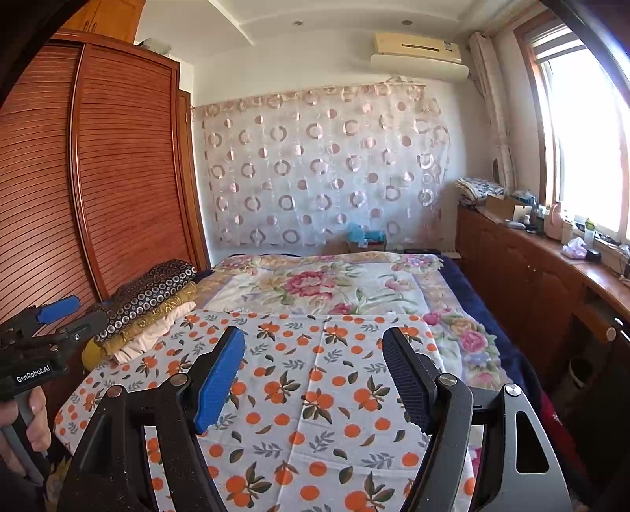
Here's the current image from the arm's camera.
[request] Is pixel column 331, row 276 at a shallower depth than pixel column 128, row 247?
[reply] No
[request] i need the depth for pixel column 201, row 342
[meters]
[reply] 0.41 meters
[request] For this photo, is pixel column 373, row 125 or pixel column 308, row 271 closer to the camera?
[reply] Pixel column 308, row 271
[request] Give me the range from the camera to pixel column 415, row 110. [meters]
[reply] 1.62 meters
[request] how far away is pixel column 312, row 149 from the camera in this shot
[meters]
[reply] 1.86 meters
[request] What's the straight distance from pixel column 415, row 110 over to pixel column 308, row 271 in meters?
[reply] 1.64 meters
